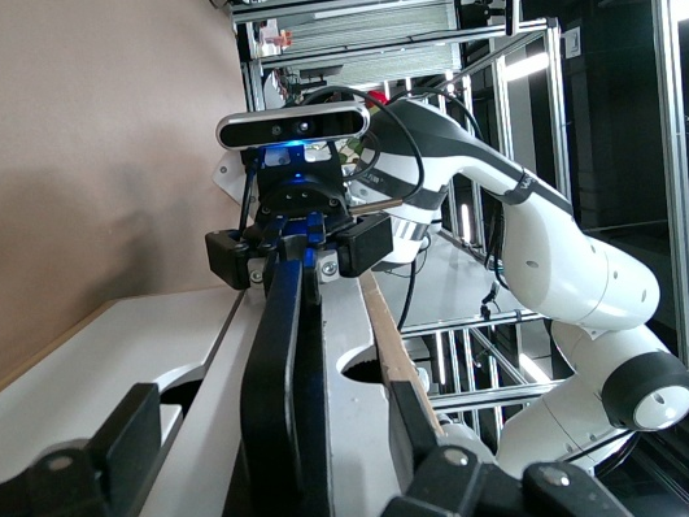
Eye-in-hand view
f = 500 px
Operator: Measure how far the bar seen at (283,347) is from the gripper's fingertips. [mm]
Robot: 21
